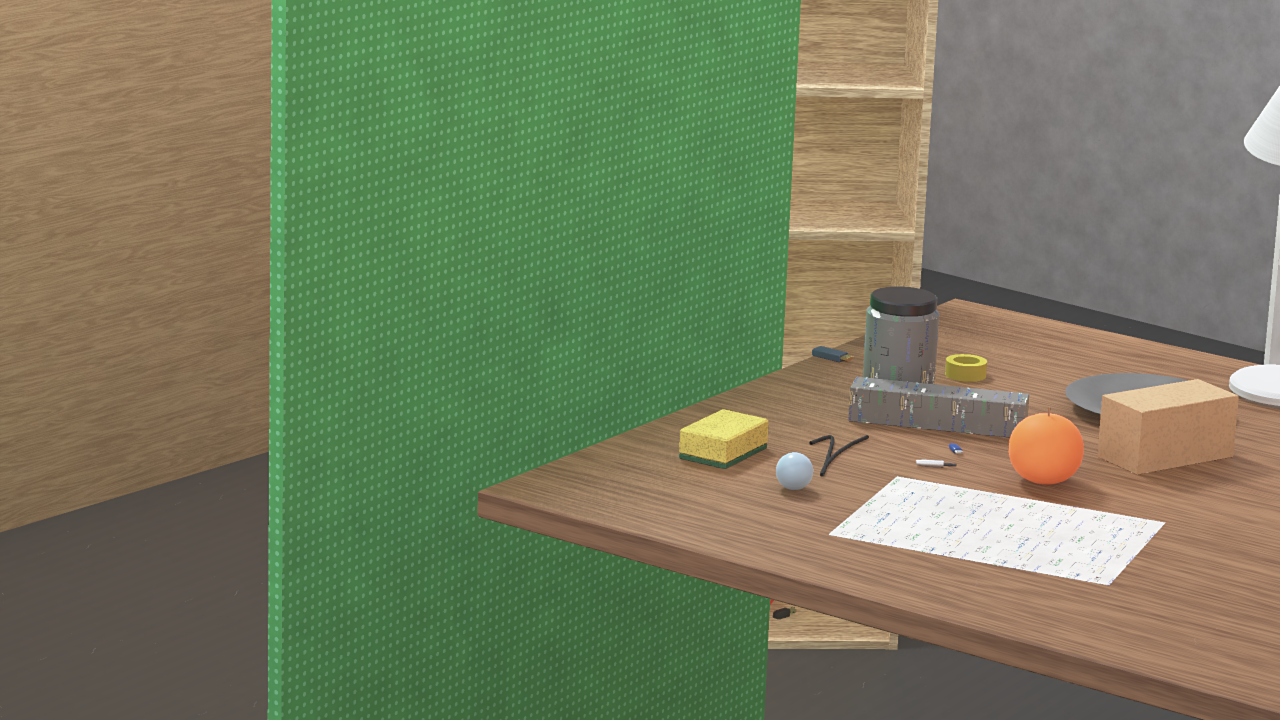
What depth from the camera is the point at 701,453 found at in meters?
3.69

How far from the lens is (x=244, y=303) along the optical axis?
20.602ft

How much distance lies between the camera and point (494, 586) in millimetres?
4104

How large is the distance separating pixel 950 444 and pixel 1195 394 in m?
0.27

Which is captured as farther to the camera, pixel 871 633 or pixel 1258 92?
pixel 1258 92

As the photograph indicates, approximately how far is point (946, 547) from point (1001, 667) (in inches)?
82.09

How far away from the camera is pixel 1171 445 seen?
3.73 metres

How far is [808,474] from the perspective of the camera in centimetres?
360.5

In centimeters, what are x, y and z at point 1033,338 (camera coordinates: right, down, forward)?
(48.4, -2.6, 420.1)

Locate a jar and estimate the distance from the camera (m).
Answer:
(901, 335), 3.865 m

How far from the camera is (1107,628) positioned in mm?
3267

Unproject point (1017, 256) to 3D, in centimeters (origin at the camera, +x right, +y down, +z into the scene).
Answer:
(84.7, -23.2, 766.2)

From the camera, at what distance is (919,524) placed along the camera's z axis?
353.1 cm

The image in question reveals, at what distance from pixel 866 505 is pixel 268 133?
2860mm

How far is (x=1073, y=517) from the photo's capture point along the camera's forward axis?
357.0 centimetres

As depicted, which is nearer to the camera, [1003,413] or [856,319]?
[1003,413]

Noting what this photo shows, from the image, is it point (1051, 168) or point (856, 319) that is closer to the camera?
point (856, 319)

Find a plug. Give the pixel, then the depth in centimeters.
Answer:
[831, 354], 407.6 centimeters

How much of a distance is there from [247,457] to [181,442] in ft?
0.58
